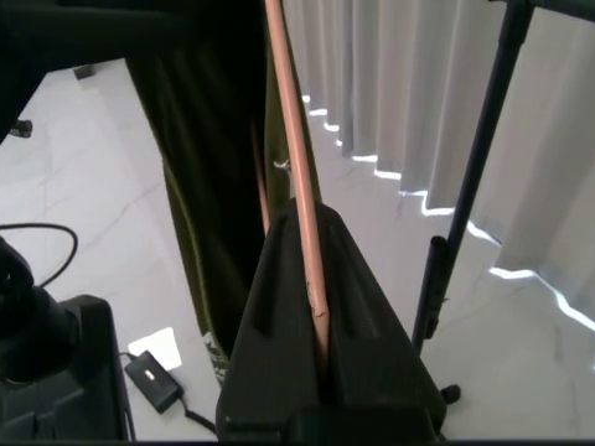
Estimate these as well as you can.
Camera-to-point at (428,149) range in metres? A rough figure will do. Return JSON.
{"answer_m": 1.6}
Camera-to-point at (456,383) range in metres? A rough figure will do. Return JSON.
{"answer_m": 1.2}
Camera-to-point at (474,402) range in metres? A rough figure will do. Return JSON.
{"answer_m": 1.2}
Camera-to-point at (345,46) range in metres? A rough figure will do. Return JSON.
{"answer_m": 1.7}
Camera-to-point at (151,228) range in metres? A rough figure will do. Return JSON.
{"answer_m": 1.7}
